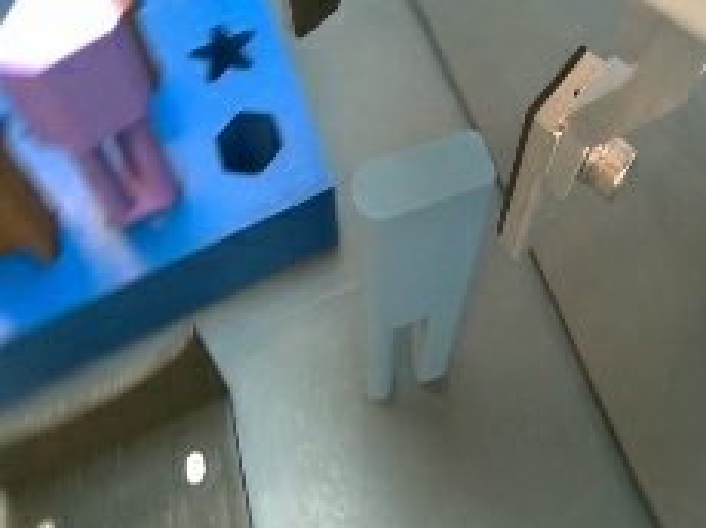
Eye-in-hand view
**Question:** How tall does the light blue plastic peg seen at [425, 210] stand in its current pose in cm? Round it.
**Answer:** About 15 cm.

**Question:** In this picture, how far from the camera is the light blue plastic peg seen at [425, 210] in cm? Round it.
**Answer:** About 17 cm.

